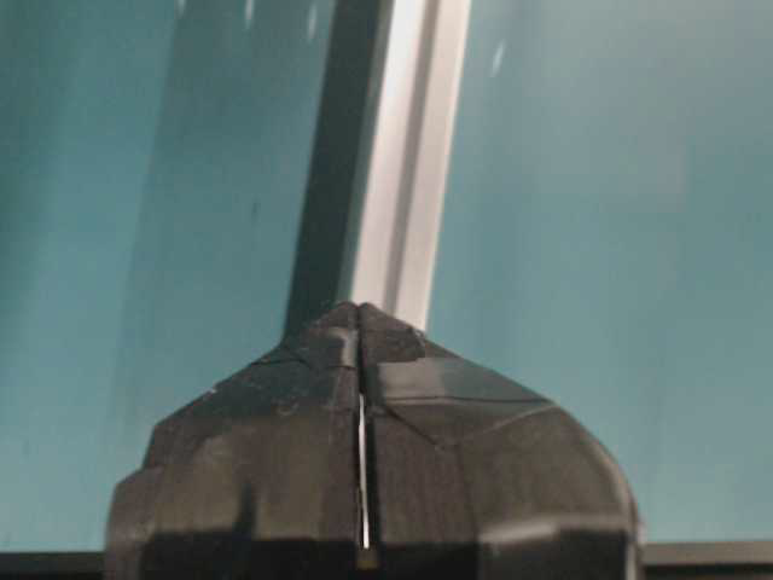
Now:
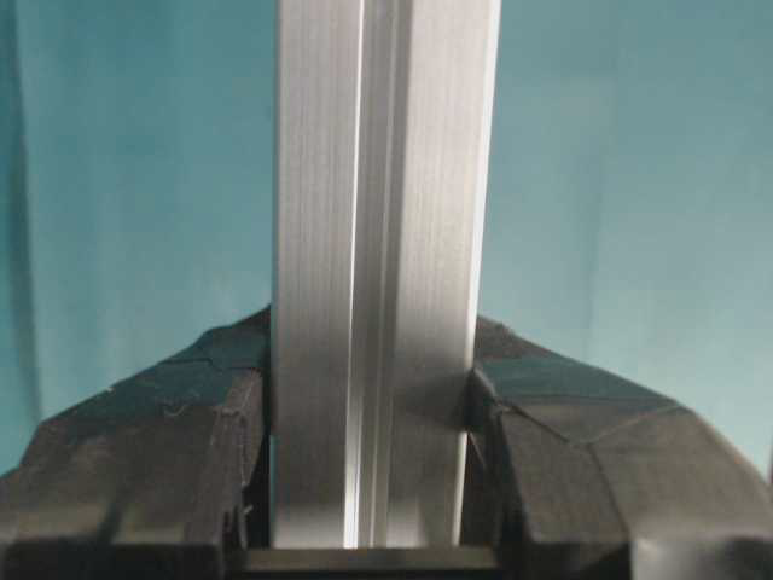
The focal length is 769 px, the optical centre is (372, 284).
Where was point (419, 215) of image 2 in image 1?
moved
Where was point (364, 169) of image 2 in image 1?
moved
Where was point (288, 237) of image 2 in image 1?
moved
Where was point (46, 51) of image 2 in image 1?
out of view
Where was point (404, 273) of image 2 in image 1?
moved
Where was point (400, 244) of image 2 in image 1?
moved
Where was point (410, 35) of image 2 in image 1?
moved
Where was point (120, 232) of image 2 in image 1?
out of view
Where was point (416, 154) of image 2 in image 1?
moved
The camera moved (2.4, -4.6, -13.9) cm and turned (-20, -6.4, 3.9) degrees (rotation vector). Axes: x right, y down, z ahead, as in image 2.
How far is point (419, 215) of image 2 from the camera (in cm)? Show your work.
In image 1: it moved, so can't triangulate
Depth by eye ≈ 10.8 cm
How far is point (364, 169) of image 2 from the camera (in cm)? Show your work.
In image 1: it moved, so can't triangulate
Depth by eye ≈ 10.9 cm
